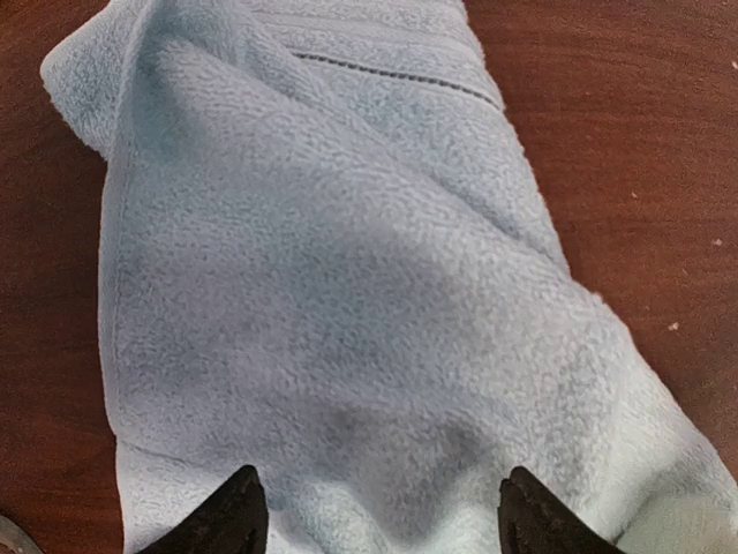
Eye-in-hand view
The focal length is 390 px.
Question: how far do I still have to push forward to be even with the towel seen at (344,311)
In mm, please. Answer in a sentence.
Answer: Depth-wise, along the approach, the towel seen at (344,311) lies in front of the fingers by 35 mm.

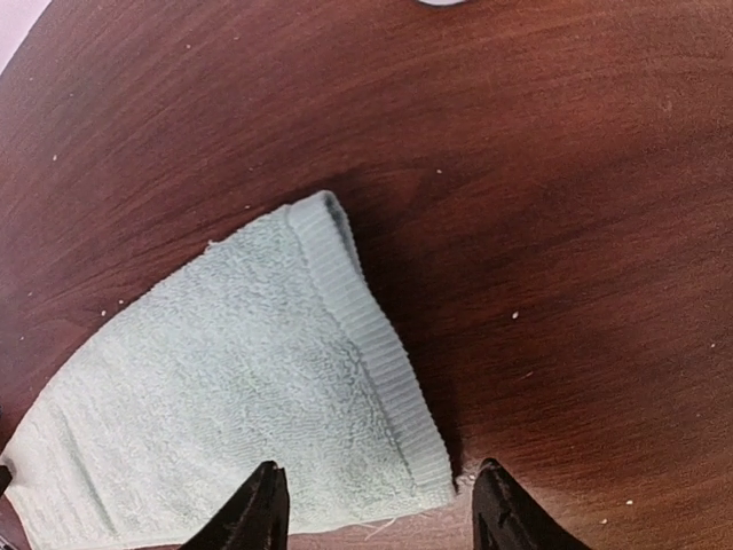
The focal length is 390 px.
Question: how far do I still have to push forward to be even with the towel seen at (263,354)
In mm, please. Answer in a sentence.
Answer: Depth-wise, along the approach, the towel seen at (263,354) lies in front of the fingers by 48 mm.

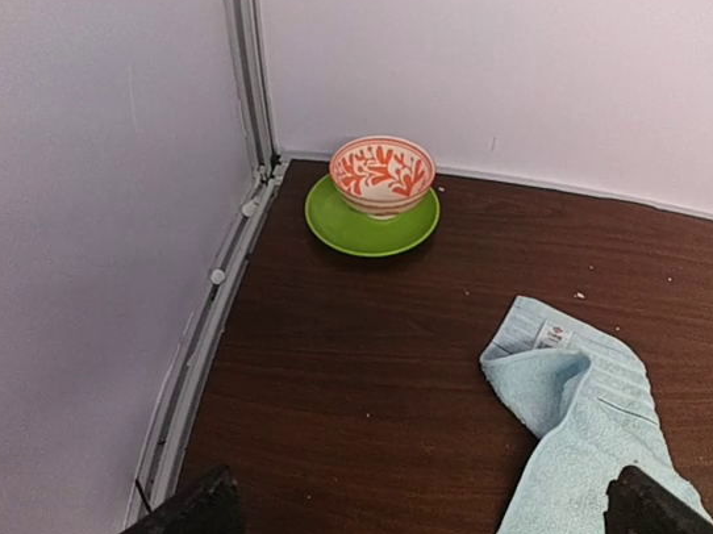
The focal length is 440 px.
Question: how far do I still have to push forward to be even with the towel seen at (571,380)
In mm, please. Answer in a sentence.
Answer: Depth-wise, along the approach, the towel seen at (571,380) lies in front of the fingers by 217 mm.

